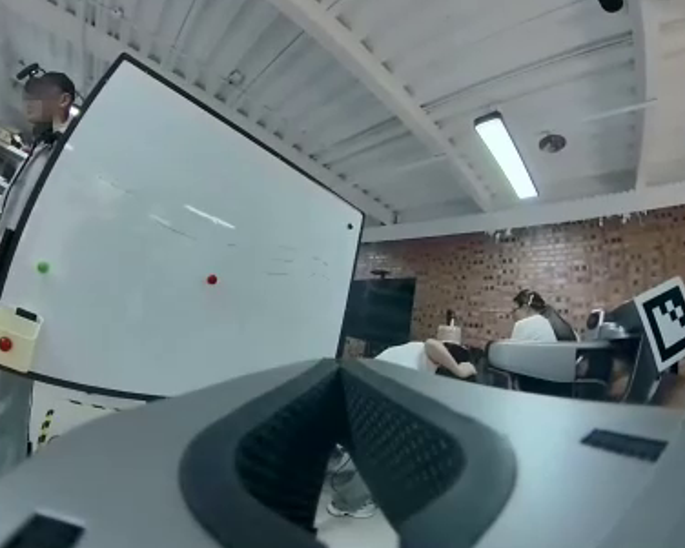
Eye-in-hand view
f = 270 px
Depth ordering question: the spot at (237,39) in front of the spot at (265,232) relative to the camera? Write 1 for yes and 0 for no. 0
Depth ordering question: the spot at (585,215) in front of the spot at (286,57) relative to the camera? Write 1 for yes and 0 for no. 0
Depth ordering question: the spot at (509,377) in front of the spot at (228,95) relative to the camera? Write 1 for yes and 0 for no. 1
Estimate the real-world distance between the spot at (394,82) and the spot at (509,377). Best guess: 7.4 feet.
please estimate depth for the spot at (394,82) The spot at (394,82) sits about 6.0 feet away.
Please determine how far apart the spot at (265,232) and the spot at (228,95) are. approx 7.6 feet
